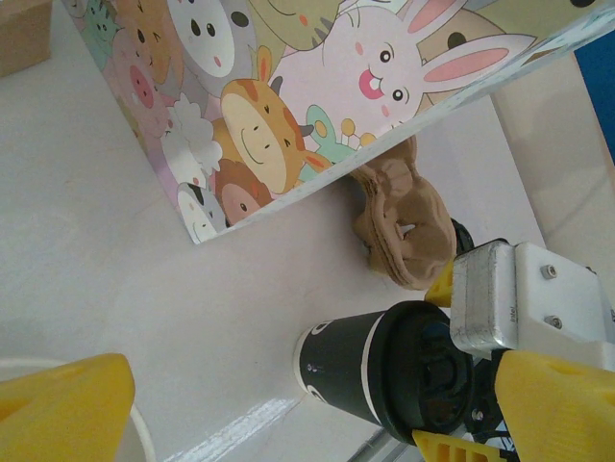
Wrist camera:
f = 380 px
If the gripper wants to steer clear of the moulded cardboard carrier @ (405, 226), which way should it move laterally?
left
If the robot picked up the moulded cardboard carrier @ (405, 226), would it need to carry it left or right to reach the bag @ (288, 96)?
left
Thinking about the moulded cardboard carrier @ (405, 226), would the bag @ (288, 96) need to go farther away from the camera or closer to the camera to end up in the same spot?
farther
